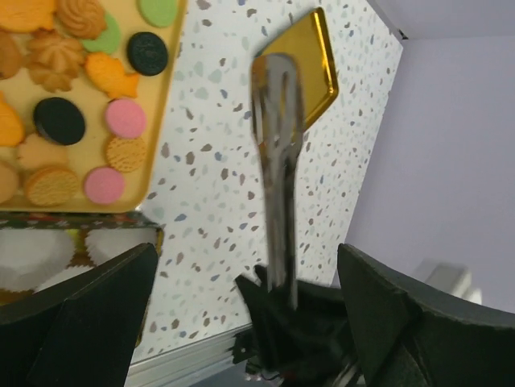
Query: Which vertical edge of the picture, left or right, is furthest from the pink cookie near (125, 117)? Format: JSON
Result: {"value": "right"}
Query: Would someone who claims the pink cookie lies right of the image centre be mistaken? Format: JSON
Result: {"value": "yes"}
